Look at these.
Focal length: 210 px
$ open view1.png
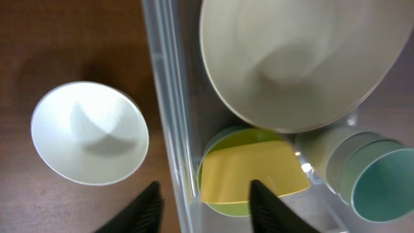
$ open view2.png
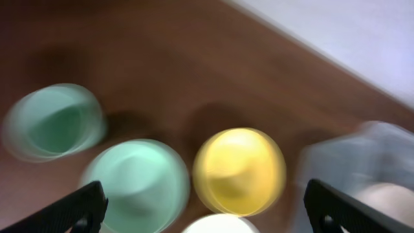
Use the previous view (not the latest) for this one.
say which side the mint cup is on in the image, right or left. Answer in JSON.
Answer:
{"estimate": "right"}
